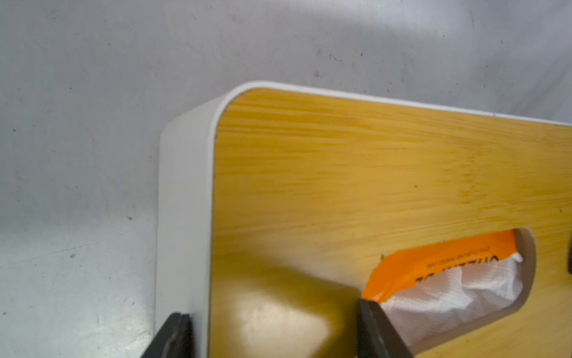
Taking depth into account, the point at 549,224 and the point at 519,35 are 244 millimetres apart.
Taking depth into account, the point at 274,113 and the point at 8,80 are 117 millimetres apart.
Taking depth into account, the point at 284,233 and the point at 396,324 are 66 millimetres apart.
